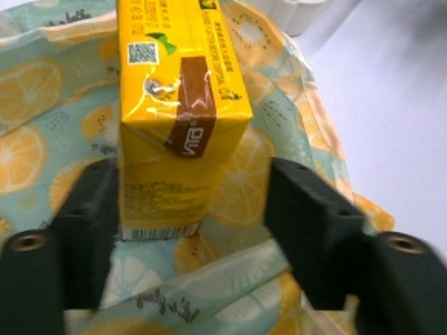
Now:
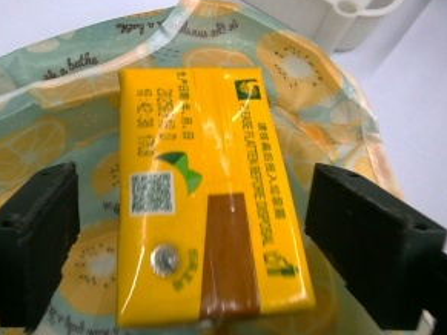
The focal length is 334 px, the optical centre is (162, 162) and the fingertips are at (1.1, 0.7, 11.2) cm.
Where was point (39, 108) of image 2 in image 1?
[46, 41]
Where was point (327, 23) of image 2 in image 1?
[277, 10]
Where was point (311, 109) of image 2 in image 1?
[263, 69]
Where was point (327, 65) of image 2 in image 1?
[273, 28]
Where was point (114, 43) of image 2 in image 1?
[104, 4]
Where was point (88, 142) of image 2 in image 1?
[77, 97]
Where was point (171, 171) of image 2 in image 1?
[155, 42]
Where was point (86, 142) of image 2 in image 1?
[76, 97]
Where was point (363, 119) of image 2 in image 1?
[302, 71]
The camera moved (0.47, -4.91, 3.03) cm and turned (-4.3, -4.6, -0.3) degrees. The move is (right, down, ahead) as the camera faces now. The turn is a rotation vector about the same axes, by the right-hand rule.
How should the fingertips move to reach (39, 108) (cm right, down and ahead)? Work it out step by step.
Same point in image 1: (46, 41)
Lens distortion: small
Corrected for the turn = (46, 41) rotated by (4.3, 4.6, 0.3) degrees = (73, 15)
Parallax in y = 15 - 108 = -93 px
Pixels from centre = 15 - 162 = -147 px
Depth = (focal length * move down - pixels from centre * move ahead) / parallax = (334 * (-4.91) - (-147) * 3.03) / (-93) = (-1639.94 - (-445.41)) / (-93) = -1194.53 / (-93) = 12.8 cm
Right of the camera = (x - centre x) * depth / focal length = (39 - 162) * 12.8 / 334 = -4.7 cm
Down from the camera = (y - centre y) * depth / focal length = (108 - 162) * 12.8 / 334 = -2.1 cm
Offset = (right, down, depth) - fingertips = (-4.7, -2.1, 12.8) - (1.1, 0.7, 11.2) = (-5.8, -2.8, 1.6) cm
Between the fingers? no
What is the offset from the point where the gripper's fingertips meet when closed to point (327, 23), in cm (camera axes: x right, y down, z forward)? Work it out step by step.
Same point in image 1: (277, 10)
Lens distortion: small
Corrected for the turn = (277, 10) rotated by (4.3, 4.6, 0.3) degrees = (314, -26)
Parallax in y = -26 - 23 = -49 px
Pixels from centre = -26 - 162 = -188 px
Depth = (focal length * move down - pixels from centre * move ahead) / parallax = (334 * (-4.91) - (-188) * 3.03) / (-49) = (-1639.94 - (-569.64)) / (-49) = -1070.3 / (-49) = 21.8 cm
Right of the camera = (x - centre x) * depth / focal length = (327 - 162) * 21.8 / 334 = 10.8 cm
Down from the camera = (y - centre y) * depth / focal length = (23 - 162) * 21.8 / 334 = -9.1 cm
Offset = (right, down, depth) - fingertips = (10.8, -9.1, 21.8) - (1.1, 0.7, 11.2) = (9.7, -9.8, 10.6) cm
Between the fingers? no
